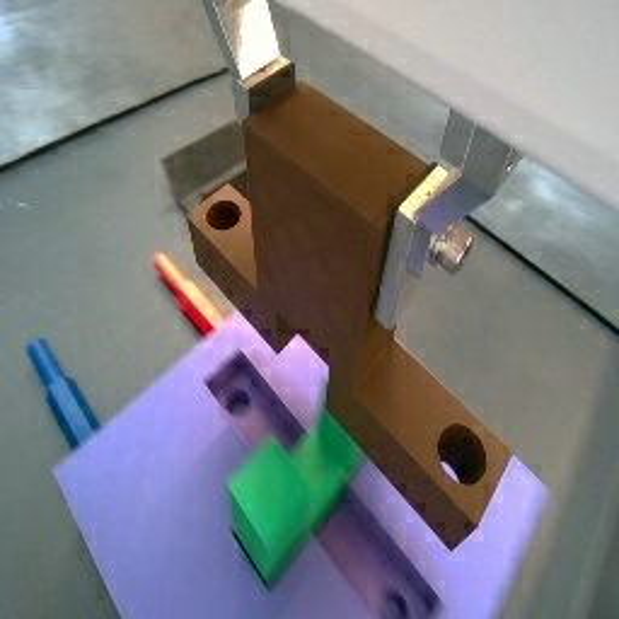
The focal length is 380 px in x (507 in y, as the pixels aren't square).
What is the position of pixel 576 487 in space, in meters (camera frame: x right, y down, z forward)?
(0.228, 0.109, 0.312)

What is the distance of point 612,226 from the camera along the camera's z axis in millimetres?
462

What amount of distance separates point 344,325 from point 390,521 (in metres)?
0.136

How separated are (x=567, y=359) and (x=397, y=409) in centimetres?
30.9

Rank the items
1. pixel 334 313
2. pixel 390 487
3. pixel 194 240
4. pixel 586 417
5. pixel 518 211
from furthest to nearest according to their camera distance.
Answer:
pixel 518 211 > pixel 586 417 > pixel 390 487 > pixel 194 240 > pixel 334 313

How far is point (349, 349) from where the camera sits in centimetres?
15.2

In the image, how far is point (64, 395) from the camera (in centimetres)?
29.5

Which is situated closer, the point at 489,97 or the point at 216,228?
the point at 489,97

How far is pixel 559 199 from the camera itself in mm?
481

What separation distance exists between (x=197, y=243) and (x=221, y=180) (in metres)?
0.258

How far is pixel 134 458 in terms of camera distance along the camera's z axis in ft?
0.794

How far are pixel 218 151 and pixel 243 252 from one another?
0.294 metres

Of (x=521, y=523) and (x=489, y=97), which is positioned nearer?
(x=489, y=97)

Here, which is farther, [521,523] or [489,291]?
[489,291]

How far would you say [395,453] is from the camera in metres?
0.162

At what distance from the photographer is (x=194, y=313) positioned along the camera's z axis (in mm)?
353

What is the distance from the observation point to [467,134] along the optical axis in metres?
0.091

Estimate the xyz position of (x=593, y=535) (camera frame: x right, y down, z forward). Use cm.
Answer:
(22.8, 13.1, 29.4)

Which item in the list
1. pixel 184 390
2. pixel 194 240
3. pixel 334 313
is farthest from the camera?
pixel 184 390

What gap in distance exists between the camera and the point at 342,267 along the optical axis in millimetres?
132

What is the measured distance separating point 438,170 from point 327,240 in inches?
1.53

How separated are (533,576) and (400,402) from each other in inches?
8.03

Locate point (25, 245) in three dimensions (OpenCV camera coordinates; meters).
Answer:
(-0.294, -0.053, 0.398)
